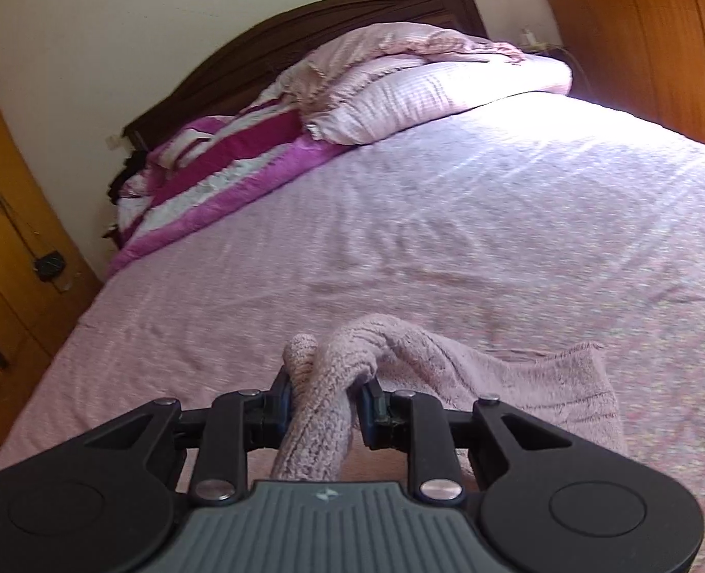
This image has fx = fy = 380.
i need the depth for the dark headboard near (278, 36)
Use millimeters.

1713mm

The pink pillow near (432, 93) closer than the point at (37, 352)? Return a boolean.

True

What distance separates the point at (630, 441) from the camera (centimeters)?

22.6cm

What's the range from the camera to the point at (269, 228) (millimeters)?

942mm

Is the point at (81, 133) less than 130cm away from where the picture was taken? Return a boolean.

False

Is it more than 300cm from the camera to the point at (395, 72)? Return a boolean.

False

